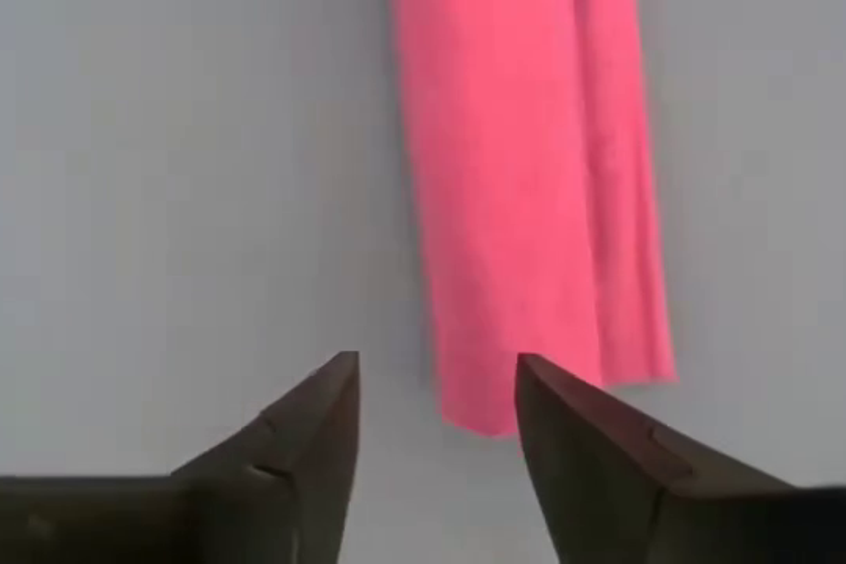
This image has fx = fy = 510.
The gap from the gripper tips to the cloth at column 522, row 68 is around 8 cm.
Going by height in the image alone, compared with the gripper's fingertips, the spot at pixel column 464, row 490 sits lower.
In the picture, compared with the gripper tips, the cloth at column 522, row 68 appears higher.
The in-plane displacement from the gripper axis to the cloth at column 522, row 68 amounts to 2 cm to the right and 6 cm up.
